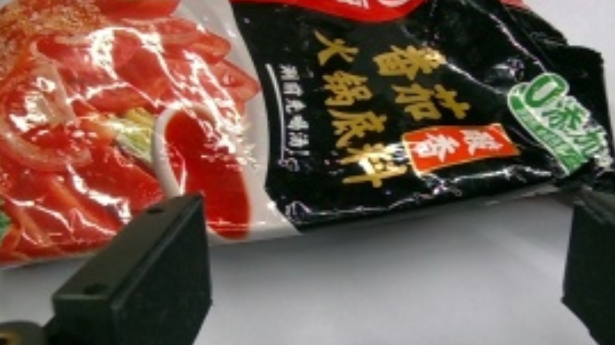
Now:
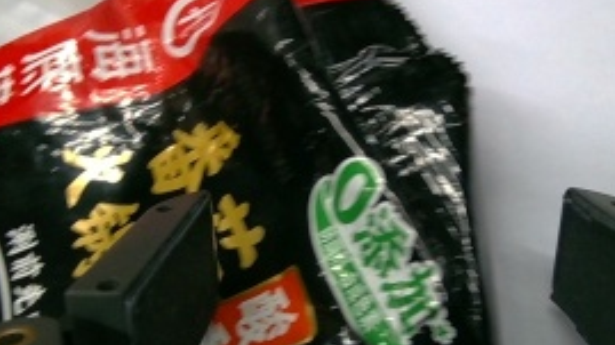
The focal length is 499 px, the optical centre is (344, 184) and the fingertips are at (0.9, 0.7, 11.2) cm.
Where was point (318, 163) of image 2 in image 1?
[514, 76]
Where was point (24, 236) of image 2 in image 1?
[290, 71]
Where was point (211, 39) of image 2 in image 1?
out of view
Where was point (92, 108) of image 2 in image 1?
[334, 14]
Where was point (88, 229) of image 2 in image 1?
[332, 81]
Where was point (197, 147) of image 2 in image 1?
[411, 57]
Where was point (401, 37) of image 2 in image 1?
[554, 35]
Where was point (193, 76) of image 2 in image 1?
[403, 18]
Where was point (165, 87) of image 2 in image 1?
[379, 20]
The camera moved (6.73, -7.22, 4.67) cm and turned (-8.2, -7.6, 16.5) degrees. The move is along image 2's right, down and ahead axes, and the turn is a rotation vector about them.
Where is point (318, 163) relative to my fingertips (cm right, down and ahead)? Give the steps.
In image 1: (514, 76)
Lens distortion: small
Corrected for the turn = (514, 76) rotated by (8.2, 7.6, -16.5) degrees = (548, -69)
Parallax in y = -69 - 163 = -232 px
Pixels from centre = -69 - 184 = -253 px
Depth = (focal length · move down - pixels from centre · move ahead) / parallax = (499 · (-7.22) - (-253) · 4.67) / (-232) = (-3602.78 - (-1181.51)) / (-232) = -2421.27 / (-232) = 10.4 cm
Right of the camera = (x - centre x) · depth / focal length = (318 - 344) · 10.4 / 499 = -0.5 cm
Down from the camera = (y - centre y) · depth / focal length = (163 - 184) · 10.4 / 499 = -0.4 cm
From the fingertips = (right, down, depth) - fingertips = (-0.5, -0.4, 10.4) - (0.9, 0.7, 11.2) = (-1.4, -1.1, -0.8) cm
If I closed now, would that point be between the fingertips? maybe
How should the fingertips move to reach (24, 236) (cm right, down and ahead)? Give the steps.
In image 1: (290, 71)
Lens distortion: small
Corrected for the turn = (290, 71) rotated by (8.2, 7.6, -16.5) degrees = (314, 7)
Parallax in x = 314 - 24 = 290 px
Pixels from centre = 314 - 344 = -30 px
Depth = (focal length · move right - pixels from centre · move ahead) / parallax = (499 · 6.73 - (-30) · 4.67) / 290 = (3358.27 - (-140.1)) / 290 = 3498.37 / 290 = 12.1 cm
Right of the camera = (x - centre x) · depth / focal length = (24 - 344) · 12.1 / 499 = -7.8 cm
Down from the camera = (y - centre y) · depth / focal length = (236 - 184) · 12.1 / 499 = 1.3 cm
From the fingertips = (right, down, depth) - fingertips = (-7.8, 1.3, 12.1) - (0.9, 0.7, 11.2) = (-8.7, 0.6, 0.9) cm
If I closed now, would that point be between the fingertips? no
